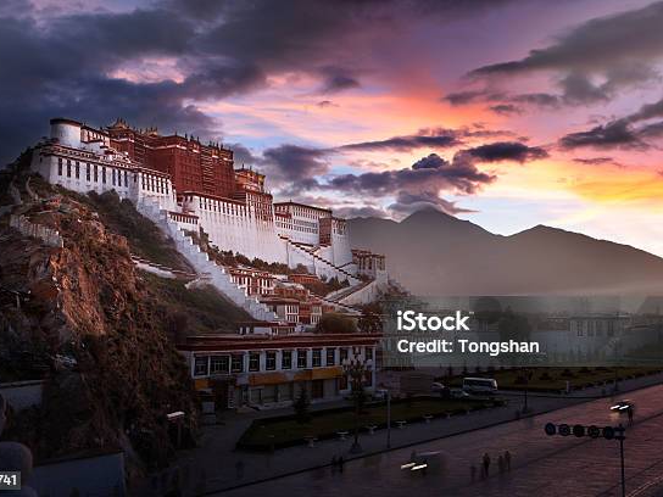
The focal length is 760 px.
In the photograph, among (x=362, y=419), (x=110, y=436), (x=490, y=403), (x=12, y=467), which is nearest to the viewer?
(x=12, y=467)

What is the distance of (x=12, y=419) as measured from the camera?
30.7 metres

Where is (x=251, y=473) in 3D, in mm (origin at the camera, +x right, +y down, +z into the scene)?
(-3868, 10893, 36520)

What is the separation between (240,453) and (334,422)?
12.6m

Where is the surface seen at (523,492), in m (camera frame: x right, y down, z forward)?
(8.43, 10.74, 33.37)

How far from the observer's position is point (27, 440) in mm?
30341

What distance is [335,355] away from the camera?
227ft

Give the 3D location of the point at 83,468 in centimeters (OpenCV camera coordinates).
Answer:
(-987, 875, 2986)

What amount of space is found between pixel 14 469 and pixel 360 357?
57.7 m

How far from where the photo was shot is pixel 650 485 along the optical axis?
34.4 metres

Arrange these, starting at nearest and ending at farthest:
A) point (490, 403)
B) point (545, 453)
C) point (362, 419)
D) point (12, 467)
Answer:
point (12, 467), point (545, 453), point (362, 419), point (490, 403)

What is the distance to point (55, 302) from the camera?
1547 inches

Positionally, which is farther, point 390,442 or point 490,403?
point 490,403

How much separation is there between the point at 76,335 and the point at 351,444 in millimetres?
17481

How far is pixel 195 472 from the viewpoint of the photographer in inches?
1432

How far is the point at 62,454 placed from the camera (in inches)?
1195

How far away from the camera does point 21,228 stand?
5011 centimetres

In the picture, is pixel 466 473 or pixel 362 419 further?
pixel 362 419

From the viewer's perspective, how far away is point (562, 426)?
29.3m

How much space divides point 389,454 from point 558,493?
460 inches

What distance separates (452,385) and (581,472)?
1626 inches

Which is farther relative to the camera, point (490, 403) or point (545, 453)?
point (490, 403)

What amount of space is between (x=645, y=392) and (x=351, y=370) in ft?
102
